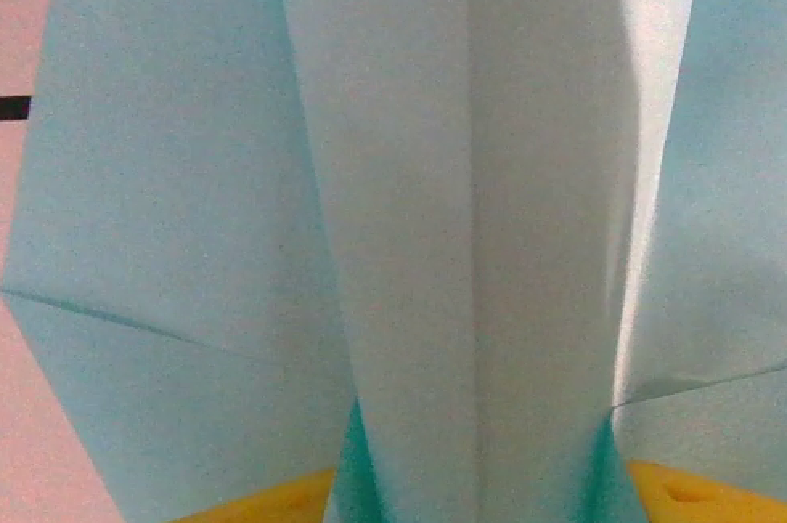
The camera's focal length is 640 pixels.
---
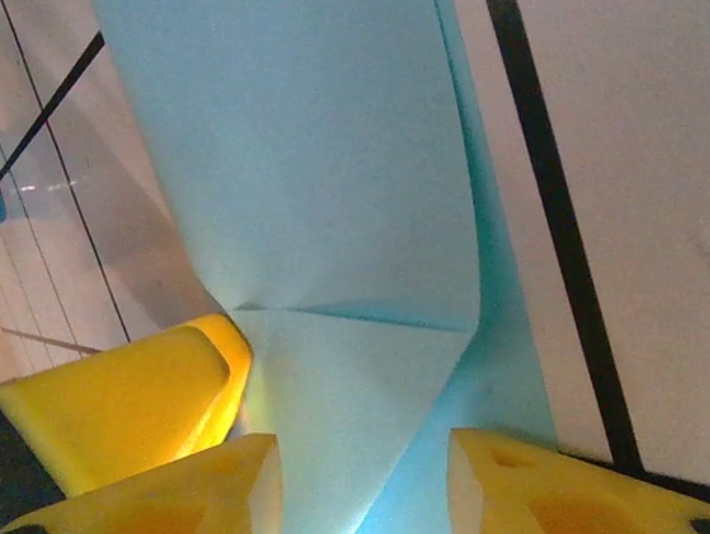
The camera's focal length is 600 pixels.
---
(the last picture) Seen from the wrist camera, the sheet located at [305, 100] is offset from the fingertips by 9 mm to the left.
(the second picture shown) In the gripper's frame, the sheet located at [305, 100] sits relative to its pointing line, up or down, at 49 mm up.
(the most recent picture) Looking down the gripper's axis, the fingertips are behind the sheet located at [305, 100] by 32 mm.
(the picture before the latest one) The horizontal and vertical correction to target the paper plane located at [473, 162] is 2 mm to the left and 47 mm up.
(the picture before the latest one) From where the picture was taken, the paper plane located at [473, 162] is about 85 mm away.
